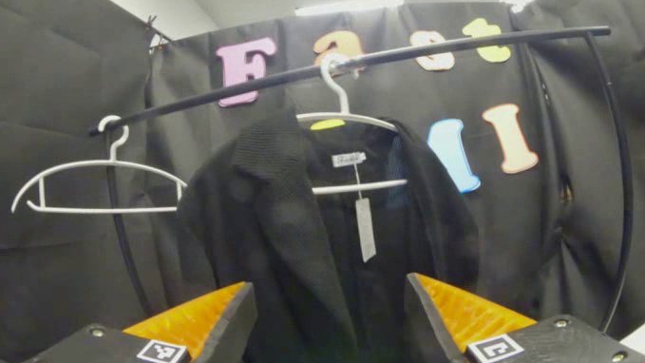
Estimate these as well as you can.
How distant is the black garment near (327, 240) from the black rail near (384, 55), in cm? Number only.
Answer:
29.3
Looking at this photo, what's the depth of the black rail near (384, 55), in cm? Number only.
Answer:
38.7
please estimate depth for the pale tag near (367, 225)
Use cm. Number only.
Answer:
42.0
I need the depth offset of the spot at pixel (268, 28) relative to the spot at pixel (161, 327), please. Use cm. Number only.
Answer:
119.0
